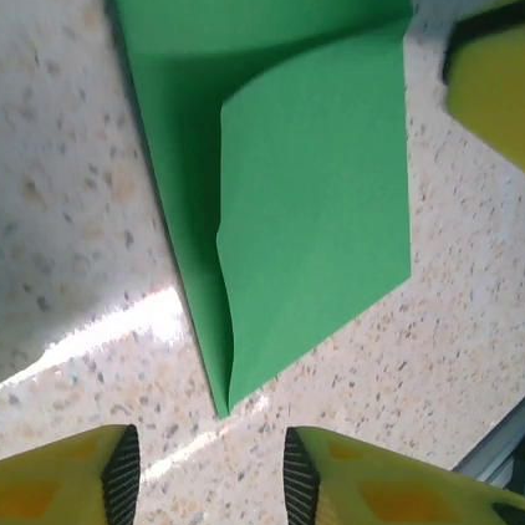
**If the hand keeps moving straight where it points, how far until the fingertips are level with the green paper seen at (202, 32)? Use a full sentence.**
In the pointing direction, the distance still to close between the jaws and the green paper seen at (202, 32) is 2 in.

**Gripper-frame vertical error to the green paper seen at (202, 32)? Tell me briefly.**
Move the gripper 3 in up.

